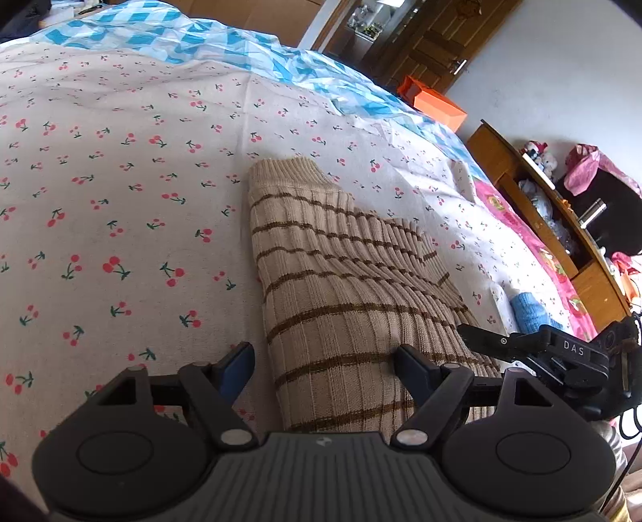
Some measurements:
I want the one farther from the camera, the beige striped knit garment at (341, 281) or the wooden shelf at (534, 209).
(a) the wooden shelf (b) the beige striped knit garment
(a) the wooden shelf
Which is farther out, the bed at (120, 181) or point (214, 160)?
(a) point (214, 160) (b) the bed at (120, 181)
(a) point (214, 160)
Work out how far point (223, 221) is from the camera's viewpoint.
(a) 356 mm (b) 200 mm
(b) 200 mm
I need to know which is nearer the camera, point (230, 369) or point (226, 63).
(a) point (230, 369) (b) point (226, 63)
(a) point (230, 369)
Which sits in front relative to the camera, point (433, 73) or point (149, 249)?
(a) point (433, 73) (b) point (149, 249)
(b) point (149, 249)
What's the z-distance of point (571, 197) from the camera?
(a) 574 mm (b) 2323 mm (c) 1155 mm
(c) 1155 mm
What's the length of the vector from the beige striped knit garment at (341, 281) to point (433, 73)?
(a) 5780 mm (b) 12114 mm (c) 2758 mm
(c) 2758 mm
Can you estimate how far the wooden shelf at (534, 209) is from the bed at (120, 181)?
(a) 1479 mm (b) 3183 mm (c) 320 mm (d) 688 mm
(a) 1479 mm
